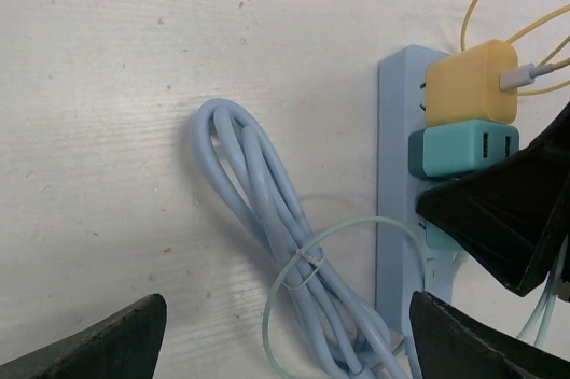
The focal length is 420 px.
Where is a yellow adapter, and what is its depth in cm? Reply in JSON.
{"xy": [473, 84], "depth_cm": 21.6}
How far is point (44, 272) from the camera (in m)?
0.183
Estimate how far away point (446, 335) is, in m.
0.112
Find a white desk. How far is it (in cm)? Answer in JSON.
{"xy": [89, 131], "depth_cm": 18.9}
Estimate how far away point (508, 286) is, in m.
0.193
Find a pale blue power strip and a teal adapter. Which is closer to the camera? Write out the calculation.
Pale blue power strip: at (397, 184), depth ≈ 24.9 cm
Teal adapter: at (460, 149), depth ≈ 21.0 cm
Comparison: 21.0 < 24.9
Closer to the camera: teal adapter
